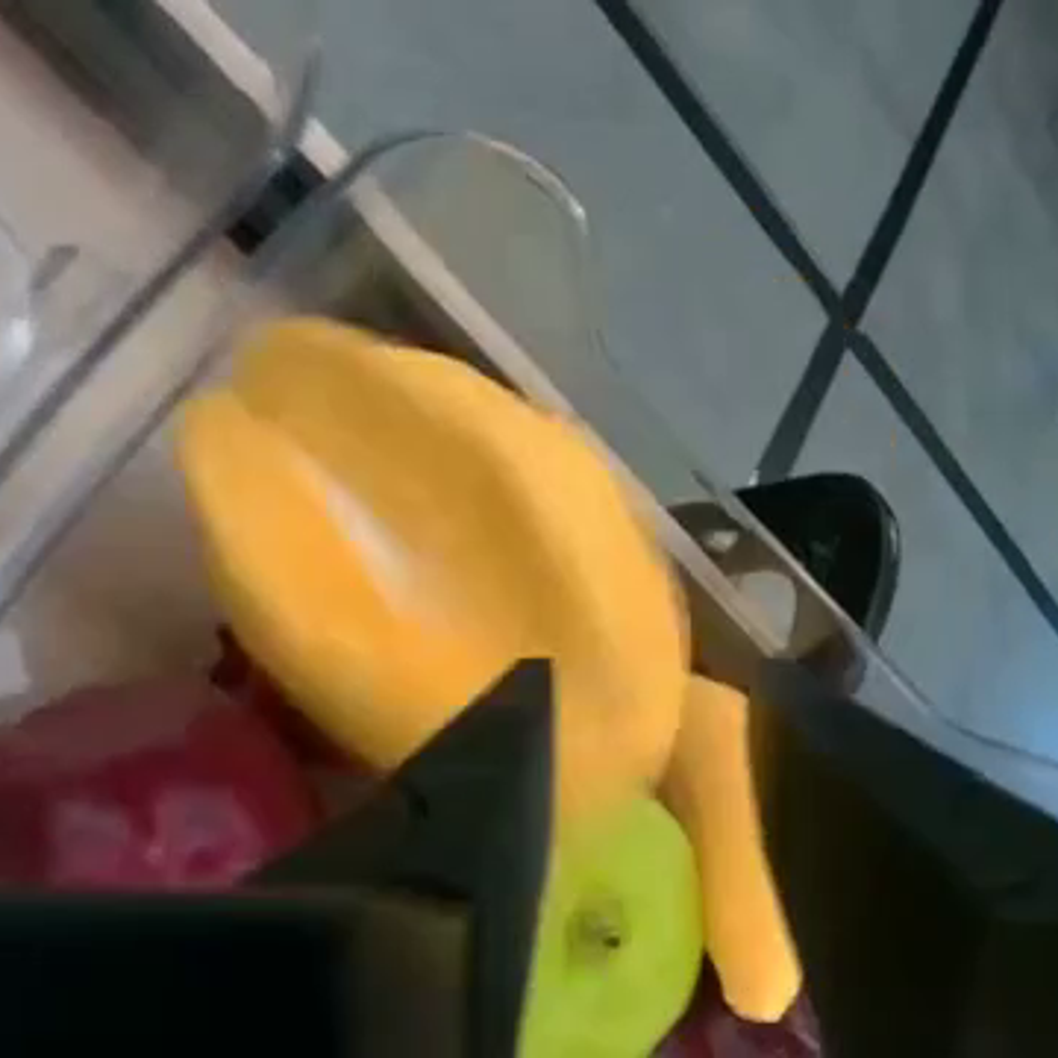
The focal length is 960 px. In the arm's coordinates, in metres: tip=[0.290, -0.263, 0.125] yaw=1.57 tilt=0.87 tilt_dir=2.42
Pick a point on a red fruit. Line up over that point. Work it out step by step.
Red fruit: at (133, 792)
Spot straight below the gripper: (229, 734)
Gap right in the image ≈ -0.041 m
Gap up in the image ≈ -0.011 m
Image right, in the arm's axes = (cos(yaw), sin(yaw)) = (cos(1.57), sin(1.57)) = (0.001, 1.000)
Image up, in the arm's axes = (-sin(yaw), cos(yaw)) = (-1.000, 0.001)
Move = gap right * image right + gap up * image up = -0.041 * (0.001, 1.000) + (-0.011) * (-1.000, 0.001) = (0.011, -0.041) m
Goal = tip + move = (0.290, -0.263) + (0.011, -0.041) = (0.301, -0.304) m
Distance to move = sqrt(0.011^2 + (-0.041)^2) = 0.042 m
Lined up already (within 0.02 m)? 0.042 >= 0.02, so no
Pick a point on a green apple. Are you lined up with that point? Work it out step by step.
Green apple: at (615, 930)
Spot straight below the gripper: (229, 734)
Gap right in the image ≈ 0.052 m
Gap up in the image ≈ -0.037 m
Image right, in the arm's axes = (cos(yaw), sin(yaw)) = (cos(1.57), sin(1.57)) = (0.001, 1.000)
Image up, in the arm's axes = (-sin(yaw), cos(yaw)) = (-1.000, 0.001)
Move = gap right * image right + gap up * image up = 0.052 * (0.001, 1.000) + (-0.037) * (-1.000, 0.001) = (0.037, 0.052) m
Goal = tip + move = (0.290, -0.263) + (0.037, 0.052) = (0.327, -0.211) m
Distance to move = sqrt(0.037^2 + 0.052^2) = 0.064 m
Lined up (within 0.02 m)? 0.064 >= 0.02, so no
